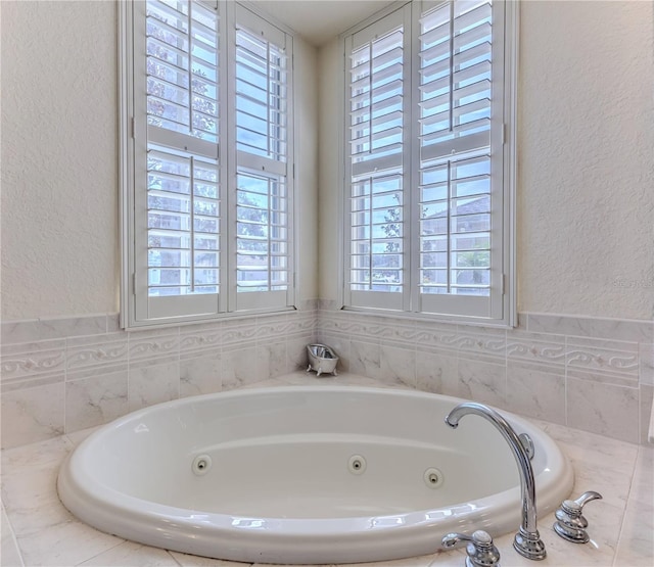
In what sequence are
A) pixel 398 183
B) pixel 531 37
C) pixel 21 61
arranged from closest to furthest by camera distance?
pixel 21 61, pixel 531 37, pixel 398 183

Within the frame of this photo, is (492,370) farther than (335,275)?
No

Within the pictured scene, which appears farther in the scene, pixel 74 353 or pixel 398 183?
pixel 398 183

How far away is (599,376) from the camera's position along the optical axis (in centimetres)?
143

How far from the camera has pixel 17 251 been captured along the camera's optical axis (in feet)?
4.35

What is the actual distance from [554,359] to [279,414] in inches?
49.4

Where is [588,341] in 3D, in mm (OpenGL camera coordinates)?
(1019, -227, -1454)

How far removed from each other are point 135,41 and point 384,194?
4.47ft

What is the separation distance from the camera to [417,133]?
1964mm

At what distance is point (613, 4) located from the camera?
1391 mm

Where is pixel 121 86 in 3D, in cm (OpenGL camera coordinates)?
(-86, 82, -155)

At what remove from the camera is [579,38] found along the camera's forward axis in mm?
1459

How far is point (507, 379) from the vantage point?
167cm

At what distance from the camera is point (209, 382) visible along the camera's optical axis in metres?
1.91

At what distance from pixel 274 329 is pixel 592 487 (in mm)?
1601

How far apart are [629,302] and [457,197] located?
80 cm

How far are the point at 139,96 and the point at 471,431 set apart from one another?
2026 mm

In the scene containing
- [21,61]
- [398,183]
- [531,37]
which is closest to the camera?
[21,61]

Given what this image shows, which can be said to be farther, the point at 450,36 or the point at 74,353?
the point at 450,36

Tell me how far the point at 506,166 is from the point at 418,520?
1.45 meters

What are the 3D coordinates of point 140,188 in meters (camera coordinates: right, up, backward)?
(-0.81, 0.41, -1.62)

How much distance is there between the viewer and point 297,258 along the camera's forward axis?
7.66 feet

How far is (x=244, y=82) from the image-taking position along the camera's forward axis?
201 centimetres
